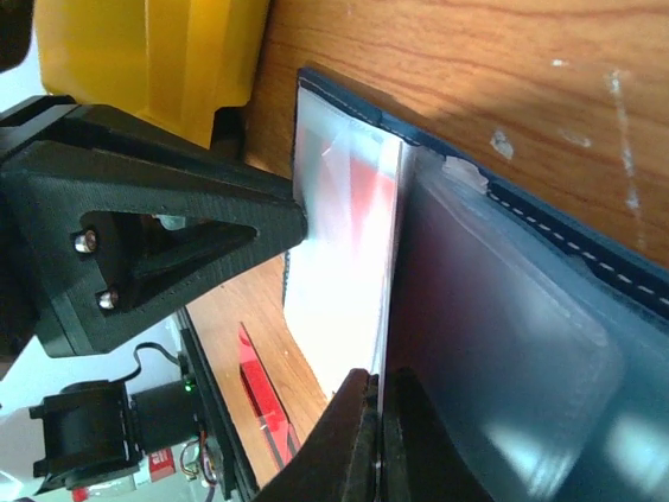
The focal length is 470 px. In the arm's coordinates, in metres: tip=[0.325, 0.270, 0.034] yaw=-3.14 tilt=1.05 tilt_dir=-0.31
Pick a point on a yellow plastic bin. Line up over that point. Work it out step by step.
Yellow plastic bin: at (151, 29)
Where the gripper would land: (435, 369)
Error right in the image ≈ -0.108 m
Error up in the image ≈ 0.086 m
Image right, in the arm's axes = (cos(yaw), sin(yaw)) = (cos(-3.14), sin(-3.14)) = (-1.000, -0.002)
Image up, in the arm's axes = (-sin(yaw), cos(yaw)) = (0.002, -1.000)
Move = error right * image right + error up * image up = -0.108 * (-1.000, -0.002) + 0.086 * (0.002, -1.000) = (0.108, -0.086) m
New position = tip + move = (0.325, 0.270) + (0.108, -0.086) = (0.433, 0.184) m
Length of the move = sqrt(0.108^2 + (-0.086)^2) = 0.138 m
Lined up already (within 0.02 m)? 0.138 >= 0.02, so no
